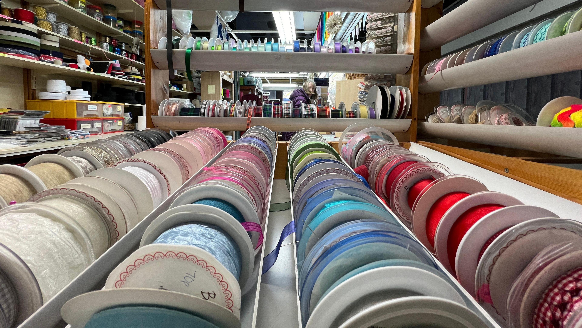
The ribbon spool at (214, 220) and the blue ribbon spool at (356, 259): which one is nearer to the camera?
The blue ribbon spool.
How long would the ribbon spool at (214, 220) be if I held it up to a ruler?
12.1 cm.
What distance separates the cream ribbon spool at (83, 220) from the camera?
51.1 cm.
